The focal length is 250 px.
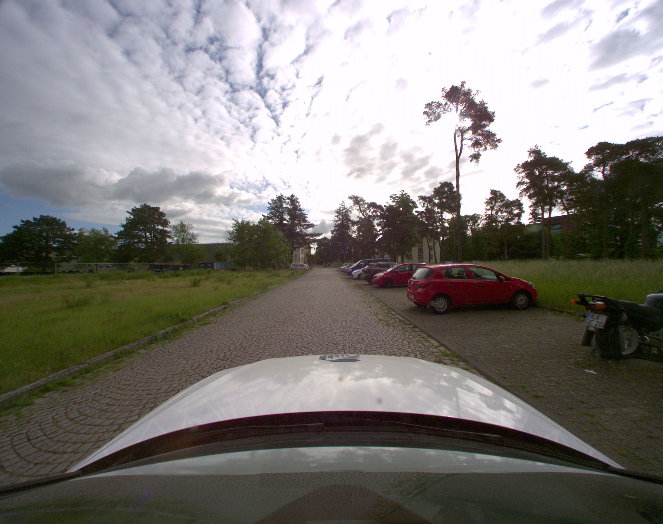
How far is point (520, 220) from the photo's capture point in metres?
64.0

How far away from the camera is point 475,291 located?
24.5ft

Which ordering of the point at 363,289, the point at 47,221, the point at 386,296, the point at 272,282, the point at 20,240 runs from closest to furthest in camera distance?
1. the point at 386,296
2. the point at 363,289
3. the point at 272,282
4. the point at 20,240
5. the point at 47,221

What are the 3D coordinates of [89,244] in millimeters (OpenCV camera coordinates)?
(-67854, -4246, 68197)

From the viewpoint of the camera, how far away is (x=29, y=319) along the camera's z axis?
7010mm

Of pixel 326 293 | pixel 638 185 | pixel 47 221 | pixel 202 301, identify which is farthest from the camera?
pixel 47 221

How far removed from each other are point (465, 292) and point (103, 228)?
307ft

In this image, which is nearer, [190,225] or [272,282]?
[272,282]

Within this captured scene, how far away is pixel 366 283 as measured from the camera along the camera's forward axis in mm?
19791

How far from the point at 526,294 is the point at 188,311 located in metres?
10.2

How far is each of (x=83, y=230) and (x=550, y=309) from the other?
103 m

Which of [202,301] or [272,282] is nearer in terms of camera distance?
[202,301]

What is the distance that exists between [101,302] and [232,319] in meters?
7.26

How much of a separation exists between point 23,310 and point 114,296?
3.53 m

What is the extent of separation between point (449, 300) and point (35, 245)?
99.6 meters

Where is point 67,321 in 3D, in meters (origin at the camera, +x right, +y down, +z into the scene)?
(-7.21, 1.61, 6.65)

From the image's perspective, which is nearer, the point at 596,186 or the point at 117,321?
the point at 117,321

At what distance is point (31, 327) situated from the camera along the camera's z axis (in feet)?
19.1

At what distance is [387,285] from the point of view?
15.0 metres

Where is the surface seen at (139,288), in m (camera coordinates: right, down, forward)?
(-14.08, 1.95, 17.73)

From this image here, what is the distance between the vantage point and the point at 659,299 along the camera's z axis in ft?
12.2

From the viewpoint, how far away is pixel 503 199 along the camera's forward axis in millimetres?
68908

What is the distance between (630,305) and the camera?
3.62 meters
